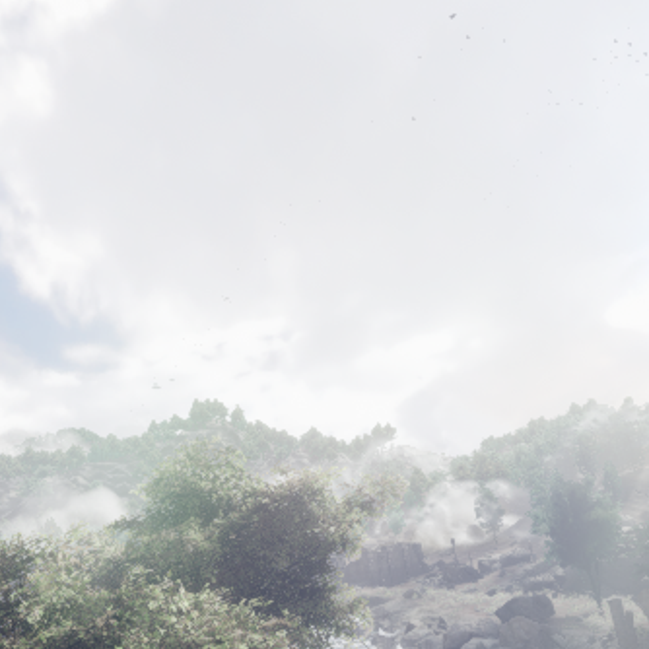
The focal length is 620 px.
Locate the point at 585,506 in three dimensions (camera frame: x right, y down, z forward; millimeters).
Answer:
(28275, 19732, 62853)

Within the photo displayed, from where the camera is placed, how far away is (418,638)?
61.4m

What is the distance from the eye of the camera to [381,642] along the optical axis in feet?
224

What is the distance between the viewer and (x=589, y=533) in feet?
204

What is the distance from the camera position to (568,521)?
6317 cm

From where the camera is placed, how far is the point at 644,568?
175 ft

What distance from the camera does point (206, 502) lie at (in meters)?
21.0

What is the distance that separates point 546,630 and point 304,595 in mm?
39369

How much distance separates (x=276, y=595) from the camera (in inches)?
835

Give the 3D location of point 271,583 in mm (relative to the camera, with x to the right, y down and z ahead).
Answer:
(-1715, 9409, 22432)

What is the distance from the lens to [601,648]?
4579 cm

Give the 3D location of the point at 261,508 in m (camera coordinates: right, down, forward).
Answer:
(-1.82, 5.92, 19.92)

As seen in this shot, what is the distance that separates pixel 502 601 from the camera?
237 ft
